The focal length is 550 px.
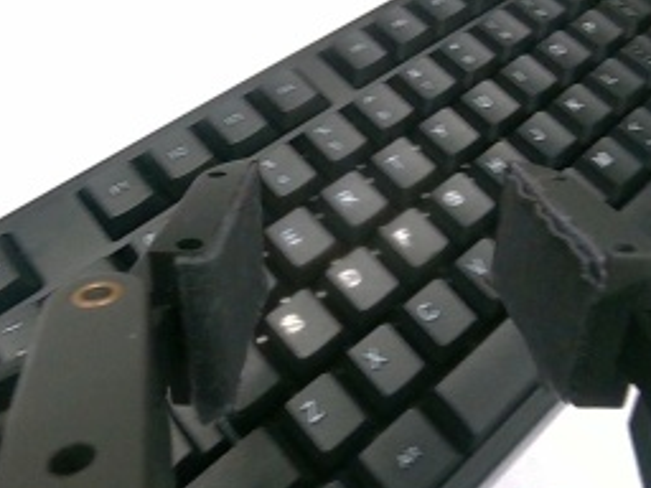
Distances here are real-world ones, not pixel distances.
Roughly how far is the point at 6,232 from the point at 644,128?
0.19 metres

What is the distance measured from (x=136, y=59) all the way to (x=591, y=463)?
190 mm

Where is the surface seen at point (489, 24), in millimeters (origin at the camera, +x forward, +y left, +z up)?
(190, -57, 76)

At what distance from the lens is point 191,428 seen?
4.86 inches

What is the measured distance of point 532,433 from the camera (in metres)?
0.14

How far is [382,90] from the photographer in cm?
17.2

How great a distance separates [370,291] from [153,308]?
0.07 m

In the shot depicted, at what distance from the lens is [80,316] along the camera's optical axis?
0.07 metres

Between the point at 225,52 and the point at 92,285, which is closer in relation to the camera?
the point at 92,285

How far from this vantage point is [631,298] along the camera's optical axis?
0.08 m

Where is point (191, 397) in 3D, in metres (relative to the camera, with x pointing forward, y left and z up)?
(0.084, 0.020, -0.024)

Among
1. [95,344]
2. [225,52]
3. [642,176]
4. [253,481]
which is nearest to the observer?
[95,344]

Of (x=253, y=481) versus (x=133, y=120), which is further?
(x=133, y=120)

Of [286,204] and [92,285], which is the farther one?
[286,204]

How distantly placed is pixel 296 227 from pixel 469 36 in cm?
9.5

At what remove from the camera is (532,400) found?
5.17 inches

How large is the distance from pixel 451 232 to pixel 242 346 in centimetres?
7.9

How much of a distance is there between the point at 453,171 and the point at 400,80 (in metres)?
0.04

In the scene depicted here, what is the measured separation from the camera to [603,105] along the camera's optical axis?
0.575ft

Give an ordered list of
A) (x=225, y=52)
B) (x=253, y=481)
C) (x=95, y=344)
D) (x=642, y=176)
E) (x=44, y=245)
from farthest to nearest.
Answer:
1. (x=225, y=52)
2. (x=642, y=176)
3. (x=44, y=245)
4. (x=253, y=481)
5. (x=95, y=344)

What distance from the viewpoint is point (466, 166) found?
0.542ft

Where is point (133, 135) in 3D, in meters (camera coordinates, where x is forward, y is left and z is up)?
(0.179, 0.061, 0.035)

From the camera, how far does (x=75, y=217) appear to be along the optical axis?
14.9 centimetres
